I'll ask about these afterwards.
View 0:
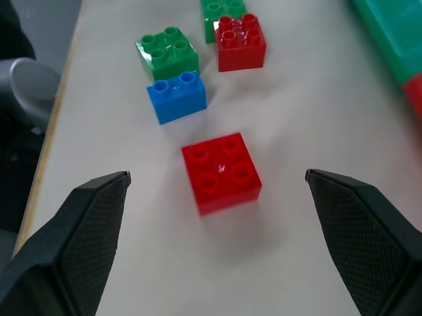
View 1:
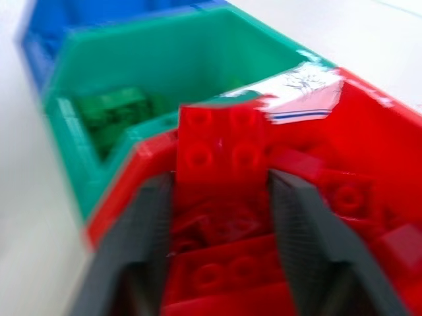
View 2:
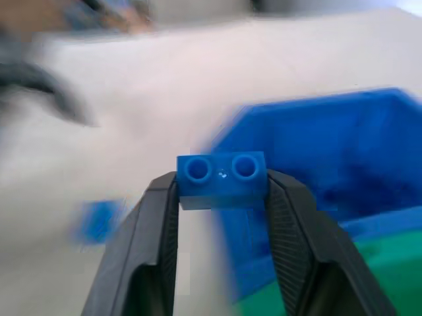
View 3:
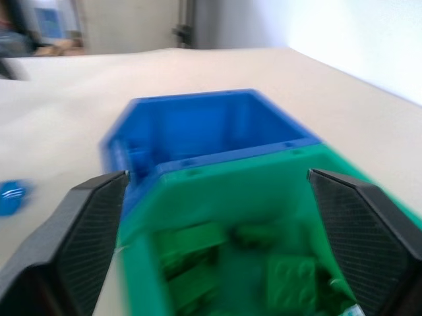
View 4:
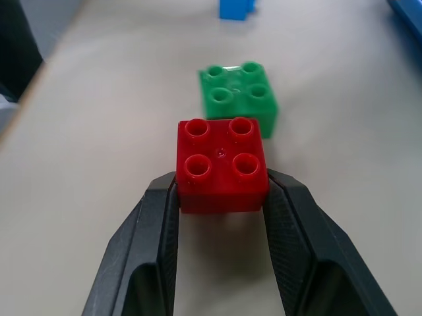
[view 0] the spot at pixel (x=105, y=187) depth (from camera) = 79 millimeters.
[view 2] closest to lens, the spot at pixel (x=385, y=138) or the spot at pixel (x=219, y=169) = The spot at pixel (x=219, y=169).
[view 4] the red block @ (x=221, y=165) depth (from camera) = 87 millimeters.
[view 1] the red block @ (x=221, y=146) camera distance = 93 millimeters.
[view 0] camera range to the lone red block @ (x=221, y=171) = 124 millimeters.
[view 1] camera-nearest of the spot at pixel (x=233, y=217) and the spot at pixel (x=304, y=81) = The spot at pixel (x=233, y=217).
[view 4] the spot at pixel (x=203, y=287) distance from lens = 90 millimeters.
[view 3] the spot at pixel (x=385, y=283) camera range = 61 millimeters.
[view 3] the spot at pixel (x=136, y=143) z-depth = 270 millimeters.
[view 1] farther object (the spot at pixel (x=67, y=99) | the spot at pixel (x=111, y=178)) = The spot at pixel (x=67, y=99).
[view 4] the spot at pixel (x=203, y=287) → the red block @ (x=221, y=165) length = 43 millimeters.
